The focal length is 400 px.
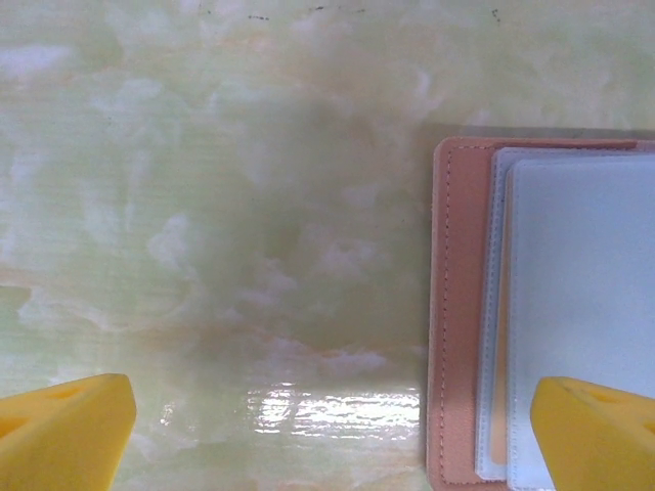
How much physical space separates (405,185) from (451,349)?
5.1 cm

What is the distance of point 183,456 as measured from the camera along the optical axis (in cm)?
11.9

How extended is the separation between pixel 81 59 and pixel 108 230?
0.153ft

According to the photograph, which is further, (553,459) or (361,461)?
(361,461)

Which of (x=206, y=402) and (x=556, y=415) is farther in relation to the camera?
(x=206, y=402)

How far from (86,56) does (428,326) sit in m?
0.122

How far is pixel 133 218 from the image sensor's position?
0.112 meters

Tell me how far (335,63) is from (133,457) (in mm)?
128

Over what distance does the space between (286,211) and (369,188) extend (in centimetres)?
2.5

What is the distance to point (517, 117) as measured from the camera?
0.117 meters

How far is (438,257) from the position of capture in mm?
118

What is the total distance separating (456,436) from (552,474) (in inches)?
1.47

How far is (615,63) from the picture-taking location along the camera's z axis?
0.117 meters

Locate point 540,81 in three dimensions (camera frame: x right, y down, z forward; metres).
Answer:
(0.062, -0.048, 0.116)

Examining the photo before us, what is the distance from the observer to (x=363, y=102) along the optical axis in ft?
0.373

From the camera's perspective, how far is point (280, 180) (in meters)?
0.114

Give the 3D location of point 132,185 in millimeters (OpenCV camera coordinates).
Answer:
(-54, -17, 111)

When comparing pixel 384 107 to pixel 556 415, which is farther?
pixel 384 107

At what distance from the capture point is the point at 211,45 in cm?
11.0

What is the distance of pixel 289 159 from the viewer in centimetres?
11.3

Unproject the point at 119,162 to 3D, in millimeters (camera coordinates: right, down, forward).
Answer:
(-58, -23, 110)
